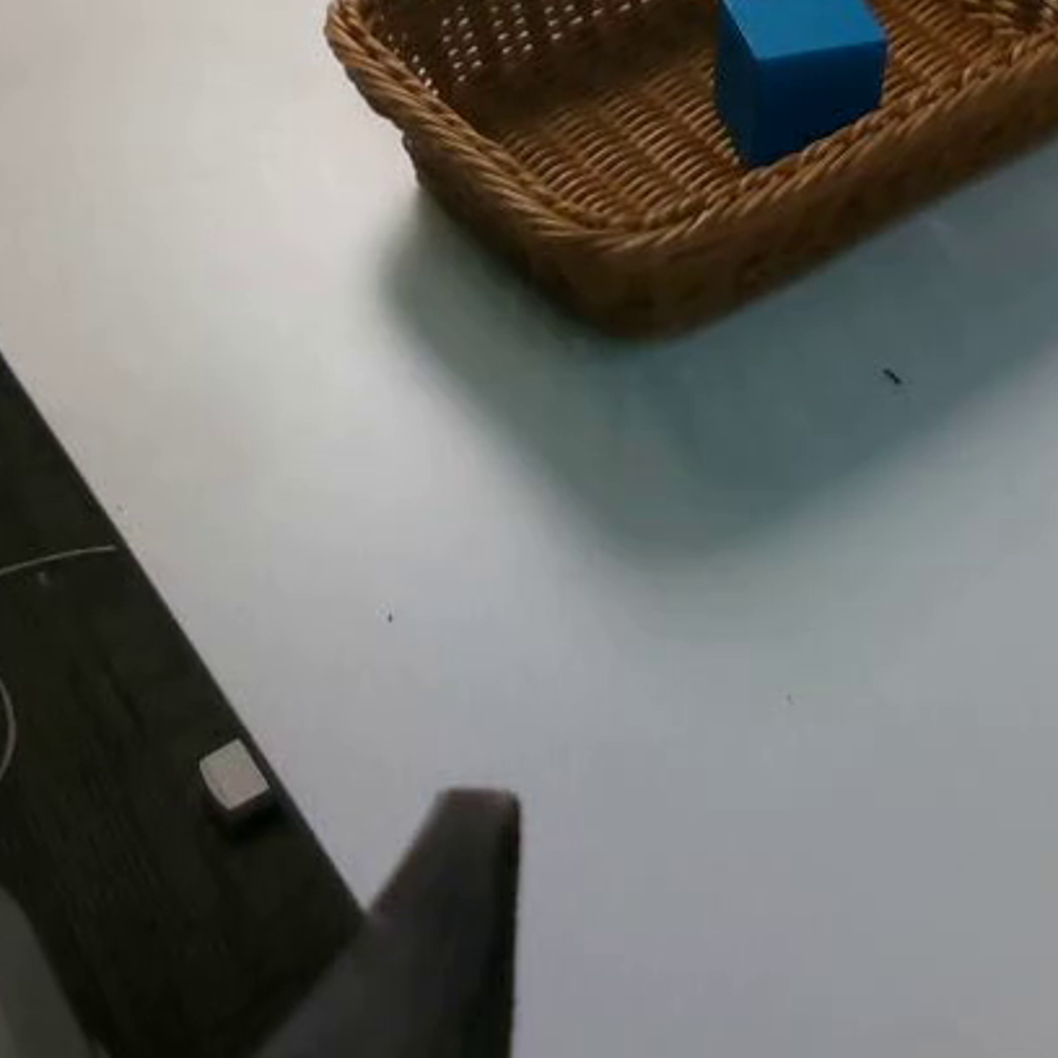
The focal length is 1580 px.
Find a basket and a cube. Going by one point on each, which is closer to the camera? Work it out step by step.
Basket: pixel (636, 242), depth ~ 49.2 cm
Cube: pixel (797, 60), depth ~ 56.3 cm
Comparison: 49.2 < 56.3
Closer to the camera: basket
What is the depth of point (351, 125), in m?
0.65
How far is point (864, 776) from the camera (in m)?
0.44
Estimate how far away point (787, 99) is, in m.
0.57
